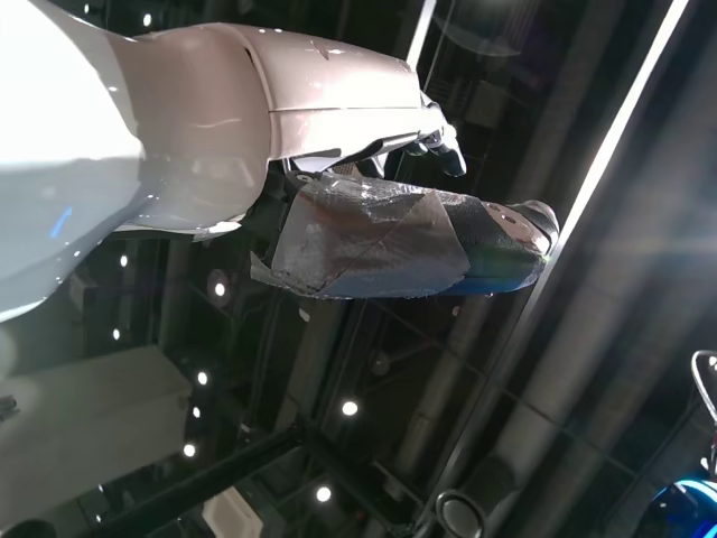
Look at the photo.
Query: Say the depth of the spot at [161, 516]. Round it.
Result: ~69 centimetres
